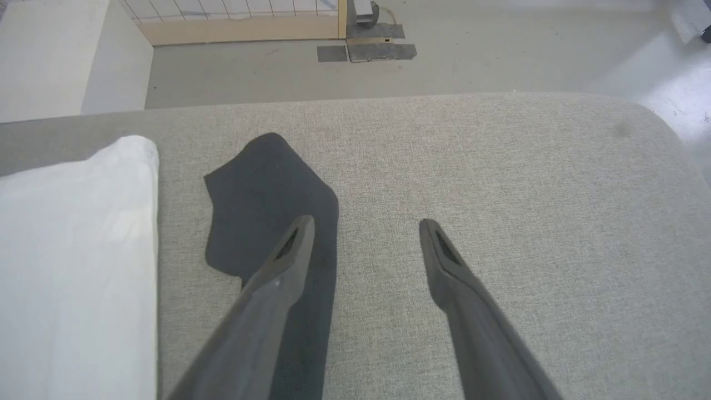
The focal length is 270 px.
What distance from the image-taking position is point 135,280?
0.17 metres

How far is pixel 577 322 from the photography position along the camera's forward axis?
18.4 centimetres

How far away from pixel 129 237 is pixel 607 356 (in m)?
0.34

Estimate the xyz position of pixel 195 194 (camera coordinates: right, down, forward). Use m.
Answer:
(-0.117, -0.003, 0.200)

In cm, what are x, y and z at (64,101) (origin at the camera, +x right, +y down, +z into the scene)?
(-51.8, -17.3, 46.2)

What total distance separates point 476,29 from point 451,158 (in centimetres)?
79.3

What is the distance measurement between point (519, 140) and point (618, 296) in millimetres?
140

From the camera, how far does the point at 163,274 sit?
0.18 m

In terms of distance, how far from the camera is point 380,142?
0.23 metres

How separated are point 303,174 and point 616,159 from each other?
10.97 inches

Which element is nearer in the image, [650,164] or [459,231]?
[459,231]

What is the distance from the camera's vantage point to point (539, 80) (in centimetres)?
74.5

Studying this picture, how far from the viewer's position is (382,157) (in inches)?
8.74

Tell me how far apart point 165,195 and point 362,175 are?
0.15 metres

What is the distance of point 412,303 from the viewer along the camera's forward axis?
0.596ft

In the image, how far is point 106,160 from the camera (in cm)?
20.6

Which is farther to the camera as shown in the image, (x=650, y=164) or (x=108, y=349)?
(x=650, y=164)

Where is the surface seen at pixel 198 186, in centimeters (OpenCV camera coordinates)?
(-11.7, -0.9, 20.3)

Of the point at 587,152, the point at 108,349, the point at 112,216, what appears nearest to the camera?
the point at 108,349

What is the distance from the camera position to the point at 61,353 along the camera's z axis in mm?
155

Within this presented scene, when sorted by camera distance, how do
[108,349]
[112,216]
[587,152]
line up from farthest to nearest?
[587,152], [112,216], [108,349]

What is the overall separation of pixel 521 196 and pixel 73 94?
71.2cm

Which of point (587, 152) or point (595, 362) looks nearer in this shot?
point (595, 362)
